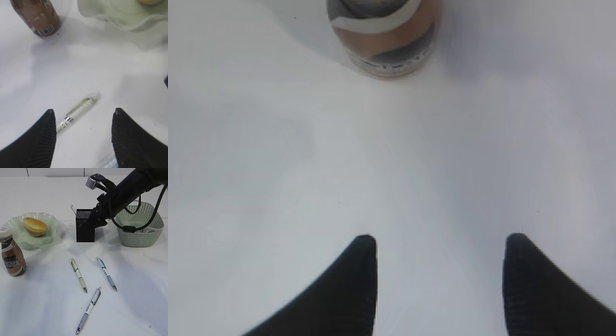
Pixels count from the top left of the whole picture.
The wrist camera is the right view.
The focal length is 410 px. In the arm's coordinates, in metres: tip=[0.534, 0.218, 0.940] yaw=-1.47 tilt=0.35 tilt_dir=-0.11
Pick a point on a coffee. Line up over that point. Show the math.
Coffee: pixel (384, 19)
Where the gripper would land: (419, 193)
Offset right in the image ≈ -0.019 m
Offset up in the image ≈ 0.087 m
Image right, in the arm's axes = (cos(yaw), sin(yaw)) = (cos(-1.47), sin(-1.47)) = (0.101, -0.995)
Image up, in the arm's axes = (-sin(yaw), cos(yaw)) = (0.995, 0.101)
Move = offset right * image right + offset up * image up = -0.019 * (0.101, -0.995) + 0.087 * (0.995, 0.101) = (0.085, 0.028) m
Goal = tip + move = (0.534, 0.218) + (0.085, 0.028) = (0.619, 0.246) m
Length of the move = sqrt(0.085^2 + 0.028^2) = 0.089 m
Lined up before moving (within 0.02 m)? 0.089 >= 0.02, so no
